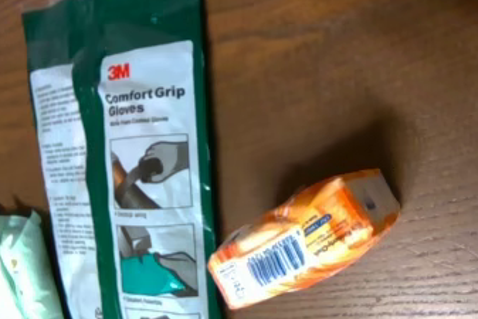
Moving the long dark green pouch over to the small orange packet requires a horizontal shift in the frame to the right.
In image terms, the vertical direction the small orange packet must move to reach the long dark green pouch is up.
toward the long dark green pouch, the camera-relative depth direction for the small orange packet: farther
